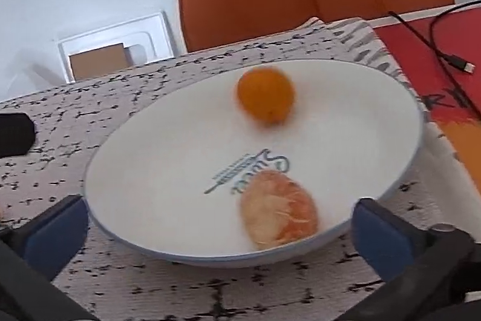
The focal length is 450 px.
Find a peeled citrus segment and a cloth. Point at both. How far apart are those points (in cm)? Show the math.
Peeled citrus segment: at (280, 214), depth ≈ 21.0 cm
Cloth: at (129, 287), depth ≈ 22.4 cm
Gap across the image ≈ 9.0 cm
Depth gap = 22.4 - 21.0 = 1.4 cm
Straight-line distance = √(gap across the image² + depth gap²) = √(9.0² + 1.4²) = 9.1 cm
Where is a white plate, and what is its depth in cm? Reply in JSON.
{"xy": [166, 181], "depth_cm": 29.6}
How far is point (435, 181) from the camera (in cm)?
22.7
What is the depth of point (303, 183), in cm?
26.3
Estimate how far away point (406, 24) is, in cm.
45.5
